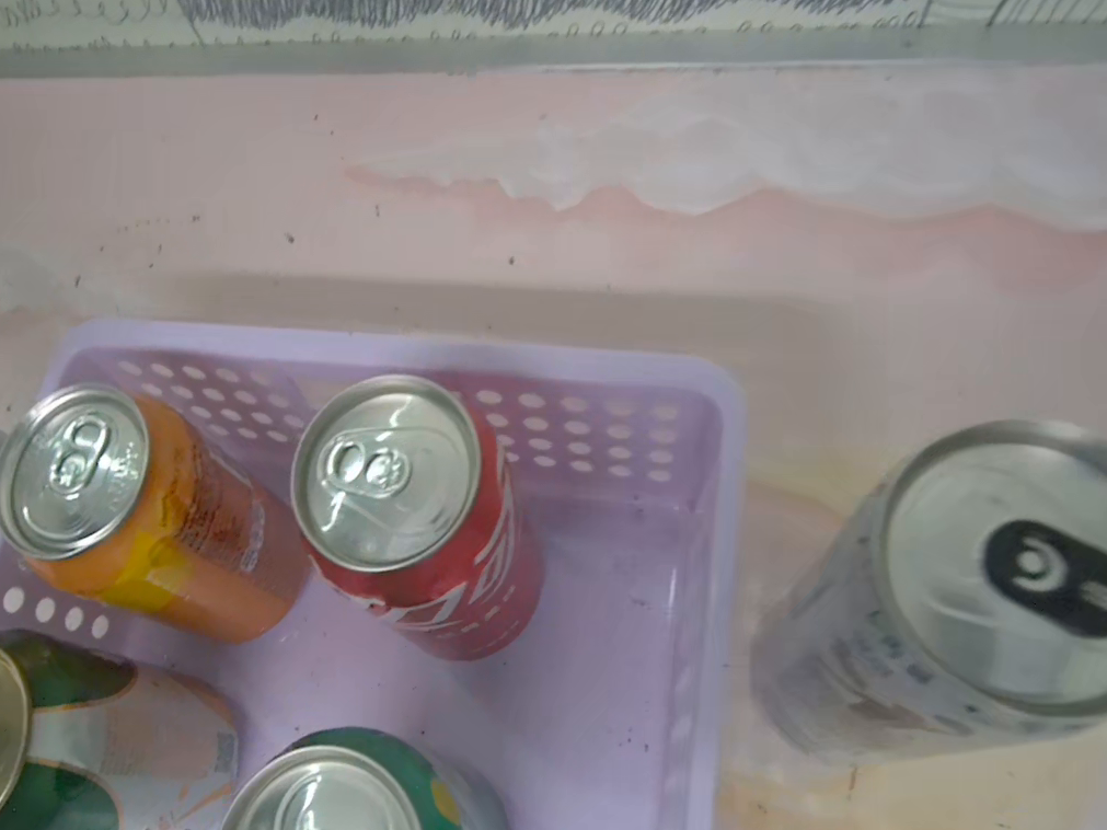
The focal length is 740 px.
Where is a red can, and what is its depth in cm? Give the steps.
Pixel: (405, 502)
Endpoints: (316, 564), (511, 482)
Apparent span = √((511 - 316)² + (564 - 482)²) = 212 px
True span ≈ 5.8 cm
Depth = focal length · true span / apparent span = 740 · 5.8 / 212 = 20.2 cm
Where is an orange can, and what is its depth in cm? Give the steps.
Pixel: (128, 510)
Endpoints: (123, 607), (184, 418)
Apparent span = √((184 - 123)² + (607 - 418)²) = 199 px
True span ≈ 6.0 cm
Depth = focal length · true span / apparent span = 740 · 6.0 / 199 = 22.3 cm
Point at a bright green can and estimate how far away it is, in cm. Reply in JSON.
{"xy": [41, 752], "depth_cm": 20.4}
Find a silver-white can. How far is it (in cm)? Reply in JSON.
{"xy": [996, 611], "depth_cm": 13.6}
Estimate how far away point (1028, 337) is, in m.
0.29
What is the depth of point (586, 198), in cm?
35.7
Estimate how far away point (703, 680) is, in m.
0.20
